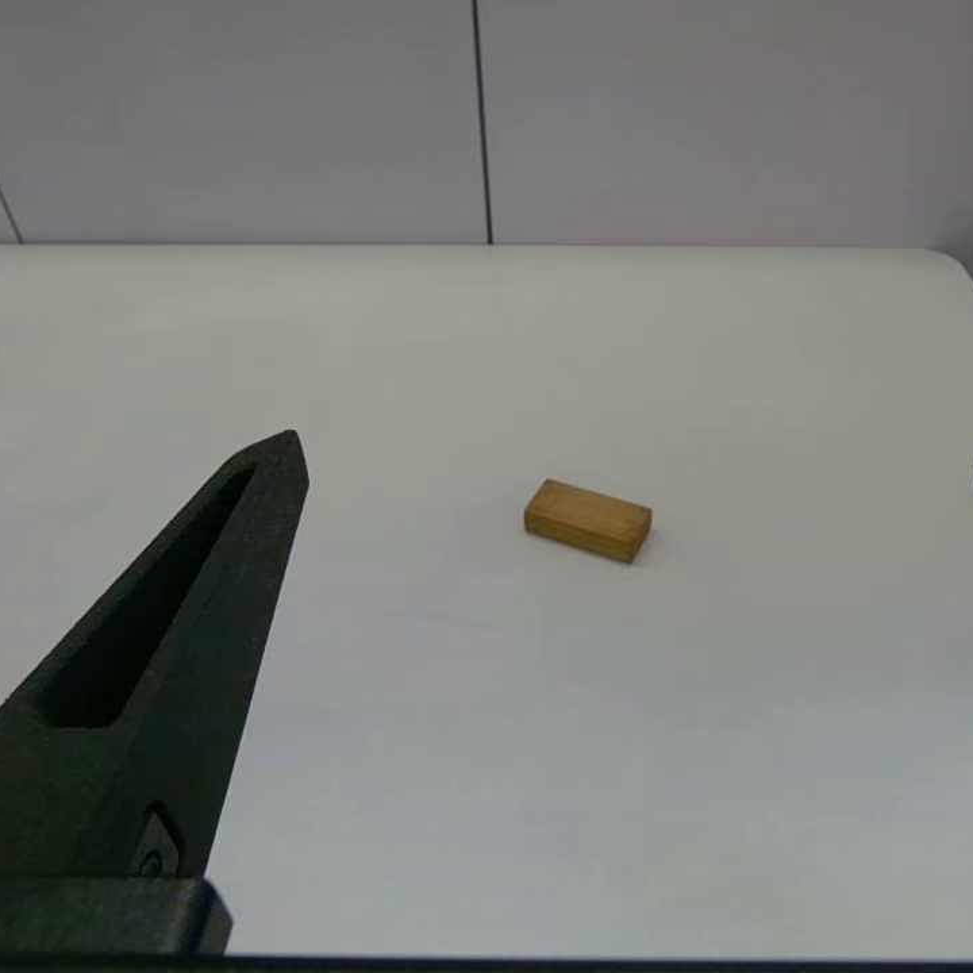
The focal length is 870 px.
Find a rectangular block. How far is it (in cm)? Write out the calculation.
Location: (589, 519)
Opposite edges: (527, 503), (647, 539)
Span in the image = √((647 − 527)² + (539 − 503)²) = 125 px
Real span ≈ 6.4 cm
Distance from the camera = focal length × real span ÷ span in the image = 870 × 6.4 ÷ 125 = 44.5 cm
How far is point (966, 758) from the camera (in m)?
0.343
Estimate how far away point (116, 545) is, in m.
0.450
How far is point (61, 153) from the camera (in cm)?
65.7
